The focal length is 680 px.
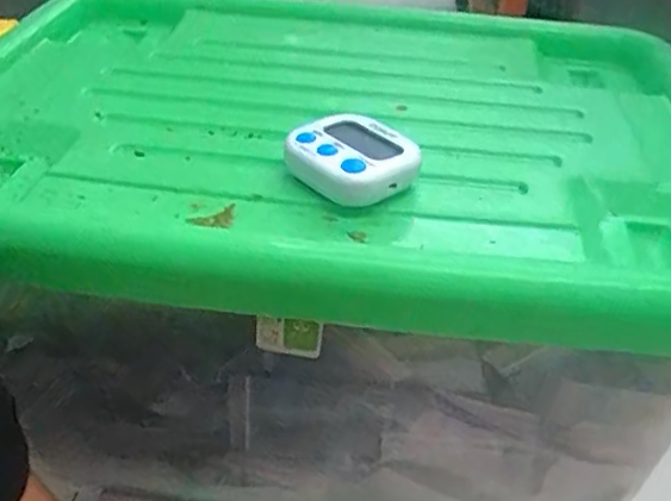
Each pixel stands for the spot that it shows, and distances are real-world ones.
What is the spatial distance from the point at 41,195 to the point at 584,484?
362 mm

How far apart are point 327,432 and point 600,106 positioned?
0.920 feet

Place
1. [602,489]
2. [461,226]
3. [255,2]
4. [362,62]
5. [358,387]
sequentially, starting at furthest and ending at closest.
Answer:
[255,2]
[362,62]
[602,489]
[358,387]
[461,226]

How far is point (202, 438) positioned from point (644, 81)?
412 millimetres

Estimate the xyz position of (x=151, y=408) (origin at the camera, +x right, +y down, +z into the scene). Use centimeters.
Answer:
(-11.5, 9.9, 42.4)

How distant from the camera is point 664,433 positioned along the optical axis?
389mm

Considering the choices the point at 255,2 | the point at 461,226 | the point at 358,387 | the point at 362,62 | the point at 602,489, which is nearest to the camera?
the point at 461,226

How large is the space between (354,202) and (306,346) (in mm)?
82

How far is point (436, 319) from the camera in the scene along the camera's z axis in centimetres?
30.9

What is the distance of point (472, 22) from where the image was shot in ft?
1.866

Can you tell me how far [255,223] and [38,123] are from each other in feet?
0.574

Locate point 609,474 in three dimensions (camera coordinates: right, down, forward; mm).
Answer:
(168, 137, 415)

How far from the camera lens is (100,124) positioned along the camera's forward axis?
41.7 cm

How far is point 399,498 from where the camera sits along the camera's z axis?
1.481ft

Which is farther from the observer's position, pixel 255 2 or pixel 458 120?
pixel 255 2

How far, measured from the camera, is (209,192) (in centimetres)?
36.4

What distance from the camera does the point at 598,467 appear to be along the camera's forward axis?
1.349 ft

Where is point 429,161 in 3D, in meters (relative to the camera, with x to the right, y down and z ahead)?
(0.055, -0.052, 0.395)

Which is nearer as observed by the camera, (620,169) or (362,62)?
(620,169)

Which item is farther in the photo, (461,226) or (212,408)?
(212,408)

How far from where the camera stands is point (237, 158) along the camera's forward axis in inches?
15.45

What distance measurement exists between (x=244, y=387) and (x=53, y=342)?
0.391 ft

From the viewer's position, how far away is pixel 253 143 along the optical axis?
1.338 feet
